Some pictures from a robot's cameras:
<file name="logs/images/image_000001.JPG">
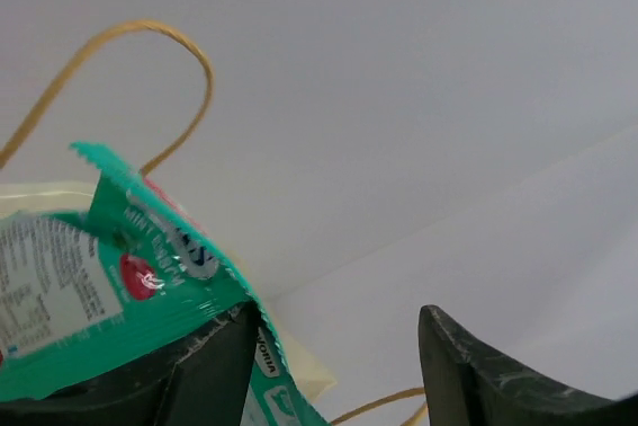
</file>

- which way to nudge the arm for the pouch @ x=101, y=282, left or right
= left
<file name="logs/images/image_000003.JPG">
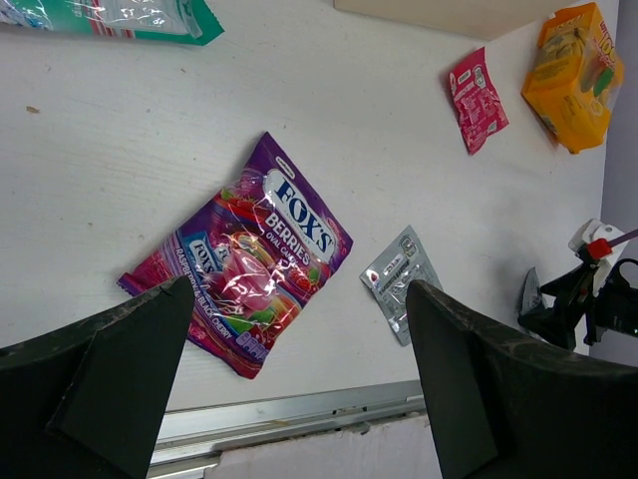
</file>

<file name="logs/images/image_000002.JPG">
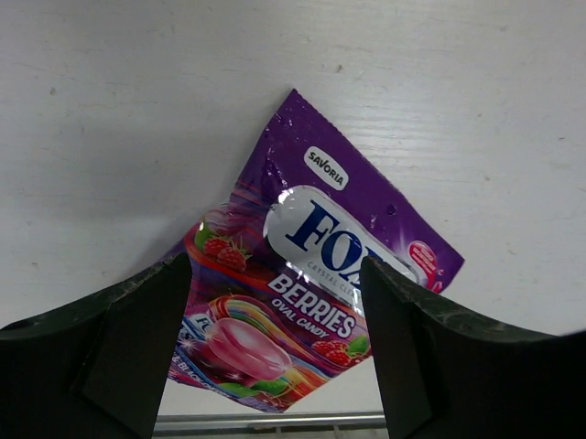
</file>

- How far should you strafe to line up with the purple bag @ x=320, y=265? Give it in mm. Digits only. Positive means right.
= 21
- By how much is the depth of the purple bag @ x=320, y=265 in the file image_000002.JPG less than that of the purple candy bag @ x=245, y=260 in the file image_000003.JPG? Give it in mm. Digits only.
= 137
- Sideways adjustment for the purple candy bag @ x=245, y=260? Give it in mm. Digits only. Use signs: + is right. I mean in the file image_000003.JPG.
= -46
